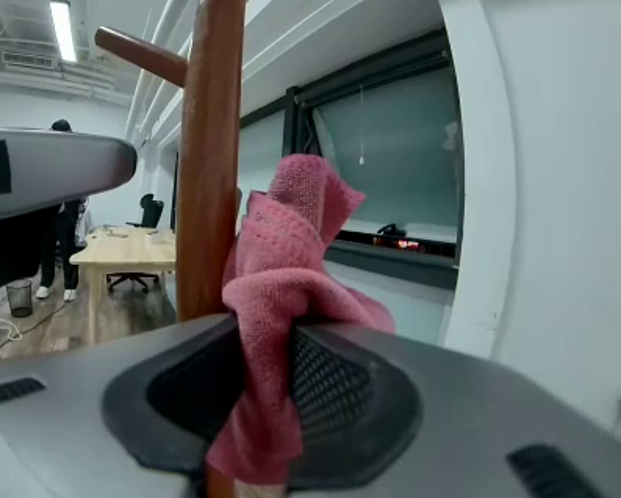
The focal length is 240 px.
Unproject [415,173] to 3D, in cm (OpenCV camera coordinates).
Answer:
(43.9, -29.5, 91.5)

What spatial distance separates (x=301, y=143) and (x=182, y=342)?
1187 millimetres

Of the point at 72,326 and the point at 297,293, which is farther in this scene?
the point at 72,326

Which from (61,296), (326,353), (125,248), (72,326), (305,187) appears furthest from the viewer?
(61,296)

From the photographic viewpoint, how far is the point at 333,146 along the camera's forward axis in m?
1.137

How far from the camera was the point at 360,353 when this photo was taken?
7.5cm

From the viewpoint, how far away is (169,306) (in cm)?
187.8

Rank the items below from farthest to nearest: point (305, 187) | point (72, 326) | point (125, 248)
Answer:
point (72, 326) → point (125, 248) → point (305, 187)

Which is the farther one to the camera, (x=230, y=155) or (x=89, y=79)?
(x=89, y=79)

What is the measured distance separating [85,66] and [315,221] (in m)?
3.819

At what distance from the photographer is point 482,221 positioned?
0.432 m

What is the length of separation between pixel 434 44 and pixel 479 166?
57.6 centimetres

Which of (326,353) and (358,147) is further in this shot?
(358,147)

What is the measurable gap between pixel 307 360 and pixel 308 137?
120.6cm

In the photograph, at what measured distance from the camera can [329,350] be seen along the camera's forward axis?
3.15 inches

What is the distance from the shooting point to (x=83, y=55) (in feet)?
4.652

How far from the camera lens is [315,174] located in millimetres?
104

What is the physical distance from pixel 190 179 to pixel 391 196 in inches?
40.00

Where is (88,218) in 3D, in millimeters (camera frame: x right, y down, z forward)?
(-2795, -262, 2178)

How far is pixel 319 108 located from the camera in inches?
44.67

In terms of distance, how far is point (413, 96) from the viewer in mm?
830

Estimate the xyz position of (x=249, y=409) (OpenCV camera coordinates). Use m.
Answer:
(-0.026, 0.079, 0.105)

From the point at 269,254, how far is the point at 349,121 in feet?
3.786
